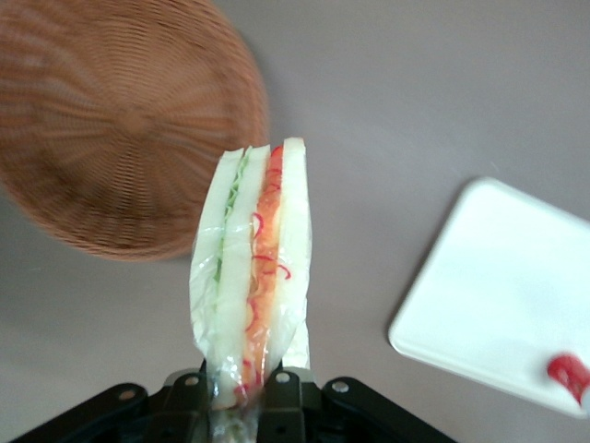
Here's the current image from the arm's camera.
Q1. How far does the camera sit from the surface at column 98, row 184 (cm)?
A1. Roughly 42 centimetres

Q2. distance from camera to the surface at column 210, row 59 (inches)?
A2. Roughly 15 inches

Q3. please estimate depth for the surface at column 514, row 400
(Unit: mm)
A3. Roughly 546 millimetres

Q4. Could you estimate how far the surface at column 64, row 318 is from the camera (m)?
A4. Roughly 0.47 metres

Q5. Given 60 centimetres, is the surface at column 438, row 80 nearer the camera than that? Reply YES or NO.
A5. YES

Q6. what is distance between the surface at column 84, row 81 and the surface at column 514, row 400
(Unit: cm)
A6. Roughly 73 centimetres

